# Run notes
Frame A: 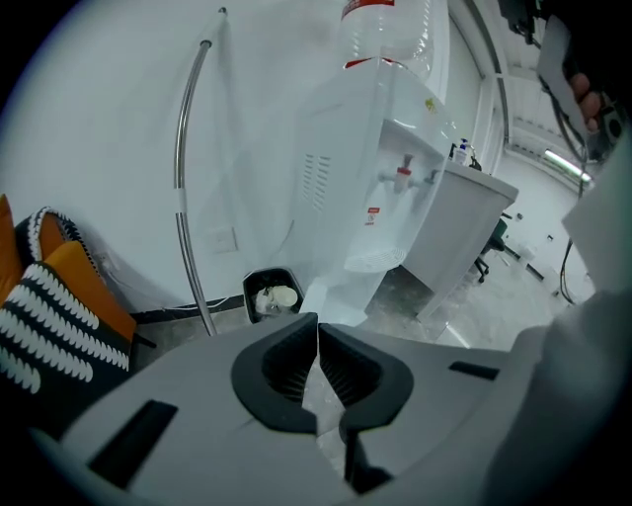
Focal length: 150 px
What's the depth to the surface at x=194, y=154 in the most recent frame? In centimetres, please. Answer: 28.8 cm.
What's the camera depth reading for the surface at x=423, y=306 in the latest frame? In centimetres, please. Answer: 83.2 cm.
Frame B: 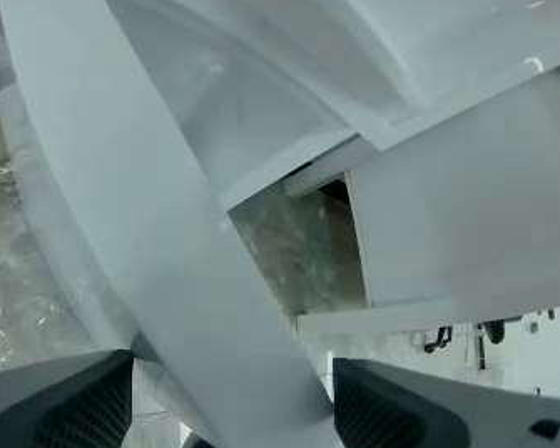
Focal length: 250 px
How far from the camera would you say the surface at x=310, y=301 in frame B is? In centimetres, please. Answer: 72.5 cm.
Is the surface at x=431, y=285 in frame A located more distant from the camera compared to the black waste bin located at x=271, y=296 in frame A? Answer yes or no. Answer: Yes.
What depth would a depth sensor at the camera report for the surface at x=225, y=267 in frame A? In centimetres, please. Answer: 53.4 cm.
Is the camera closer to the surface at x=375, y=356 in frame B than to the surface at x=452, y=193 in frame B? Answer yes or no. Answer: No.
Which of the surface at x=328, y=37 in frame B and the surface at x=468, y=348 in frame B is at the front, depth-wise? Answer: The surface at x=328, y=37 in frame B.
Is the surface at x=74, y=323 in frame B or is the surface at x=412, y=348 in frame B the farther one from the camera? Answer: The surface at x=412, y=348 in frame B.
